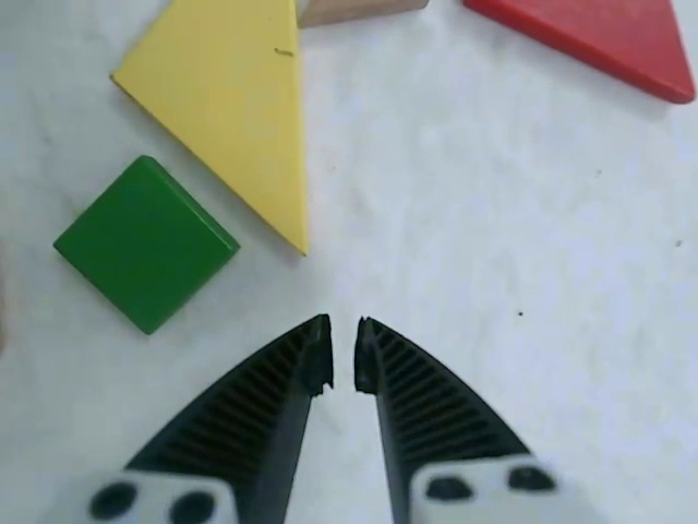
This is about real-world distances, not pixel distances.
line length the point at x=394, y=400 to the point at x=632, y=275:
86 mm
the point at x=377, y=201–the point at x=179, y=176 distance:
54 mm
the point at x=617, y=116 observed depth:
134 mm
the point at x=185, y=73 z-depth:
125 mm
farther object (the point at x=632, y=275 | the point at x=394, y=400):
The point at x=632, y=275
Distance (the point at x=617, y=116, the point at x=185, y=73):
114 mm
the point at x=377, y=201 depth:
136 mm
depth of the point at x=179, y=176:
135 mm
